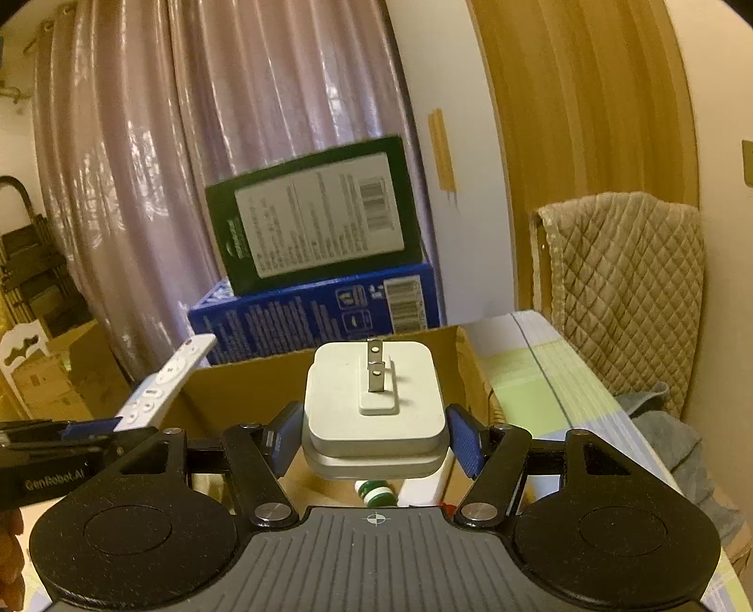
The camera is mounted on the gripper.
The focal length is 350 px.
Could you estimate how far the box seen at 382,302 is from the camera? 35.5cm.
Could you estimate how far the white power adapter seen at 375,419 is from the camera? 12.1cm.
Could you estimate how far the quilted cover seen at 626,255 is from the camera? 48.3cm.
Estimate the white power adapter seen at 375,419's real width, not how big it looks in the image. 5.1cm.
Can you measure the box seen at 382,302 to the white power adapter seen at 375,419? 24.1cm.
